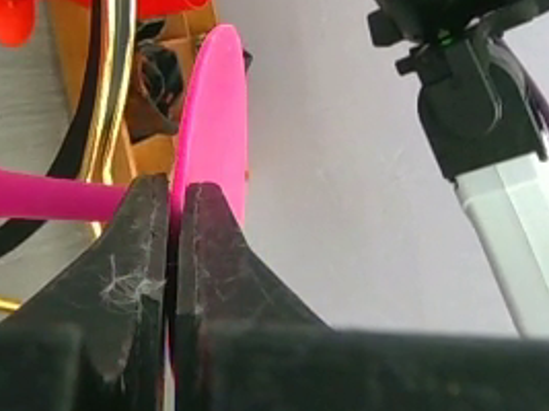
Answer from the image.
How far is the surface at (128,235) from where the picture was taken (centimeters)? About 11.1 centimeters.
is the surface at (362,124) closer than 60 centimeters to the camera No.
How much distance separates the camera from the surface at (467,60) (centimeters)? It's about 46.0 centimeters away.
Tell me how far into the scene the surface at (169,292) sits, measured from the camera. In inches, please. Maybe 3.9 inches.
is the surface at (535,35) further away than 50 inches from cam No.
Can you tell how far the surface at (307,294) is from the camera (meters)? Around 0.956 meters.
